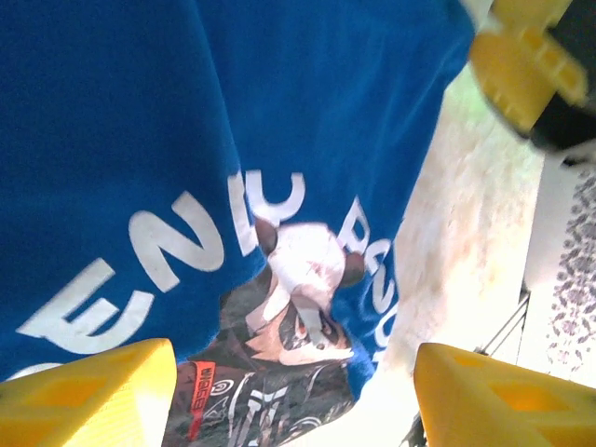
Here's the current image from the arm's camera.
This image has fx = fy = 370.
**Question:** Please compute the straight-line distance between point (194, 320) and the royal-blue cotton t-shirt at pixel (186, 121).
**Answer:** 66 mm

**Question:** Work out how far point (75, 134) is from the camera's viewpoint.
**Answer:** 104 mm

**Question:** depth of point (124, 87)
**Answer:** 107 mm

